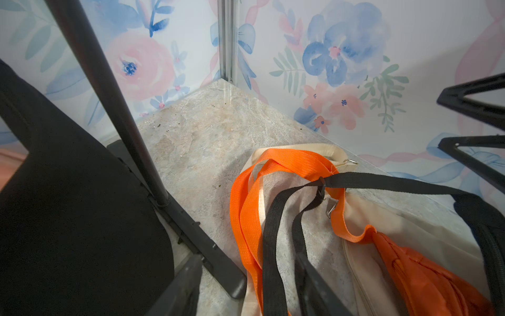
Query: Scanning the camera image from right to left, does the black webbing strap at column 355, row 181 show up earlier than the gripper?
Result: yes
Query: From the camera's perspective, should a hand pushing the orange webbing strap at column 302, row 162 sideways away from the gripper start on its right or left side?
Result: left
